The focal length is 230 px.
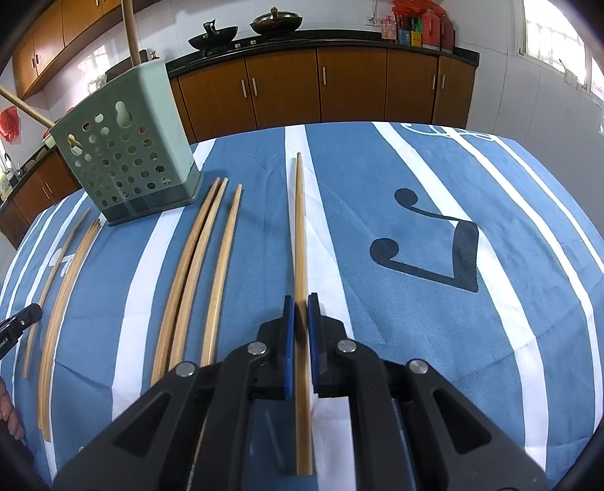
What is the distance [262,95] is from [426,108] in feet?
3.522

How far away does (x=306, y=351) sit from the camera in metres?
0.113

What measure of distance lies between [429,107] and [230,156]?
1581 mm

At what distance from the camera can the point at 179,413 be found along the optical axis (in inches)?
1.82

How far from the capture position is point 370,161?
23.2cm

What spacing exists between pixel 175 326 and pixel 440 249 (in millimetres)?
191

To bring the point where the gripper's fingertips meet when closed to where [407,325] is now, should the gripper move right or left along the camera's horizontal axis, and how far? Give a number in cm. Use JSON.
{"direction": "right", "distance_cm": 6.0}

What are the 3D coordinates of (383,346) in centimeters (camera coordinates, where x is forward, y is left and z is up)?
(11.2, -4.5, -5.4)

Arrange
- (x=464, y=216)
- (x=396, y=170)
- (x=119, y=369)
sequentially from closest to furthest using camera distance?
(x=119, y=369)
(x=464, y=216)
(x=396, y=170)

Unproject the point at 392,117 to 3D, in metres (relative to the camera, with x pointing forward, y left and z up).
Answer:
(1.263, -0.597, 0.841)

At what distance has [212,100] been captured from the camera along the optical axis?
1.036 meters

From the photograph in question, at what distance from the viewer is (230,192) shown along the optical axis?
21.3 centimetres

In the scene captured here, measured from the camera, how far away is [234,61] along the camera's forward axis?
0.890m

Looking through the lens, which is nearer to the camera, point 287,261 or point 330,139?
point 287,261

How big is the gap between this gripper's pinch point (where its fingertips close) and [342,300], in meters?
0.024

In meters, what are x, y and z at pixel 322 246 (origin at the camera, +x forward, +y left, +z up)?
(0.160, -0.015, 0.000)

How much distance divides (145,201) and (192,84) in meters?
1.192

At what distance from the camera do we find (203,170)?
25.0cm

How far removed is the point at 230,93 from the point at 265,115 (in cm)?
24.7

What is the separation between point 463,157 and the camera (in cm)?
24.0

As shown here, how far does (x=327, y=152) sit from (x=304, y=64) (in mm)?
1126

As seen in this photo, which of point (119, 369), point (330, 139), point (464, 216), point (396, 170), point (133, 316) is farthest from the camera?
point (330, 139)

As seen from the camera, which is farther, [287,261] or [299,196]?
[299,196]

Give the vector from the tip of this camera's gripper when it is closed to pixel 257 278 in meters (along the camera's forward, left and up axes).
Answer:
(0.019, 0.029, 0.016)

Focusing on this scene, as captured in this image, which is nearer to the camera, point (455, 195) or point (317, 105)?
point (455, 195)

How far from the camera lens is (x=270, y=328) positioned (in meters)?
0.095

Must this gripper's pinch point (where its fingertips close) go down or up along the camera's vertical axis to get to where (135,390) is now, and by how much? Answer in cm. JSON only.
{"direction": "down", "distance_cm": 5.5}
